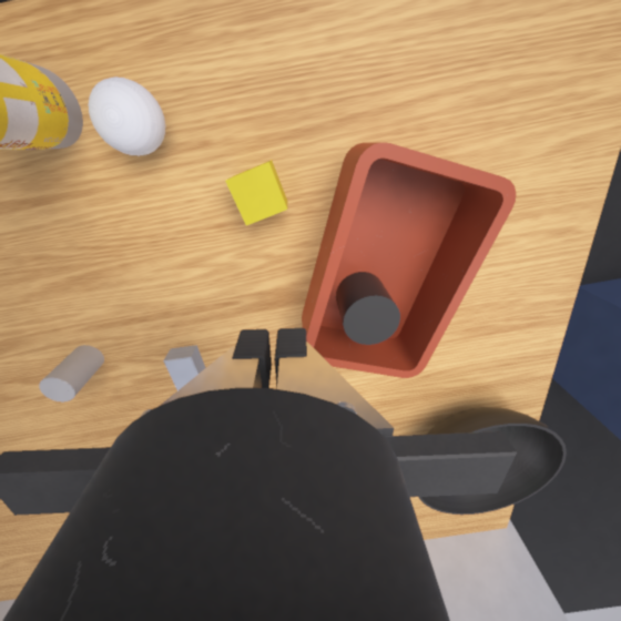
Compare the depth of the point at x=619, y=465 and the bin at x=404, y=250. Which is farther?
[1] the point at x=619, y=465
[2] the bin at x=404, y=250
1
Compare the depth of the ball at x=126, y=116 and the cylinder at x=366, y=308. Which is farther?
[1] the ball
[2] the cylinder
2
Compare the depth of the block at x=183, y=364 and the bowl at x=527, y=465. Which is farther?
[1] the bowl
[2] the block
1
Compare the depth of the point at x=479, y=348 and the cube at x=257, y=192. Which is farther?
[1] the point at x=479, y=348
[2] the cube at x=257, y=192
1
